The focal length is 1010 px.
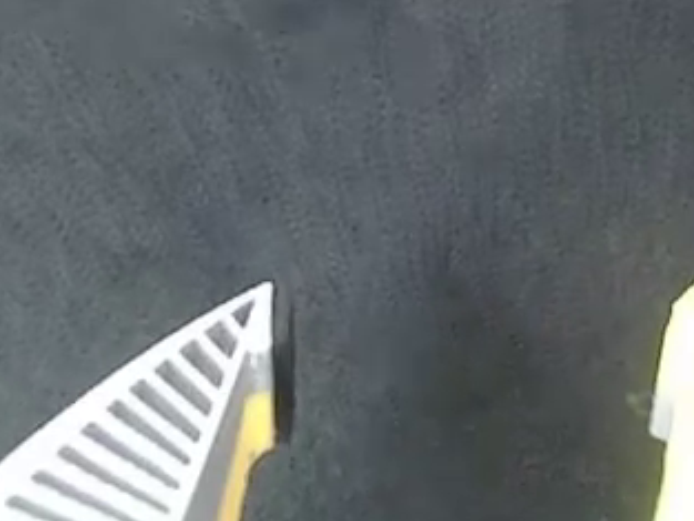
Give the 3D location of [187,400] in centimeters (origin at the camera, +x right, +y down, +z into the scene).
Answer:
(-1.7, 1.5, 11.1)

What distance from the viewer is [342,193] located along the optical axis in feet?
0.544

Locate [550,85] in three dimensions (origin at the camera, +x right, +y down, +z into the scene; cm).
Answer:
(3.3, -2.9, 16.4)

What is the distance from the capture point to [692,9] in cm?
16.2

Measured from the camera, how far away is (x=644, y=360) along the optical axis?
0.163 metres

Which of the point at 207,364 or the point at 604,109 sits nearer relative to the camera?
the point at 207,364

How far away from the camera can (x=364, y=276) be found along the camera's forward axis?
16.6cm

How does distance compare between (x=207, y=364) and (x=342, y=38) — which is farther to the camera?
(x=342, y=38)

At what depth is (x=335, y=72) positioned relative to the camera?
16.6cm

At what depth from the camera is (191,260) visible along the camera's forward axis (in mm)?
167

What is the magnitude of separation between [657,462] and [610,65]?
0.063 m

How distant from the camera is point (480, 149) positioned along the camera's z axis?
0.539ft

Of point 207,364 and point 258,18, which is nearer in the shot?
point 207,364

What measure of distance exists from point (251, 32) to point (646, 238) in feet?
0.239

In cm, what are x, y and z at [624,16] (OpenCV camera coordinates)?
(4.5, -4.0, 16.3)

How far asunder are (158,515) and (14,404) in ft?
0.284

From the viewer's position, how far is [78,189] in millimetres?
168

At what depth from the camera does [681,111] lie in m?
0.163
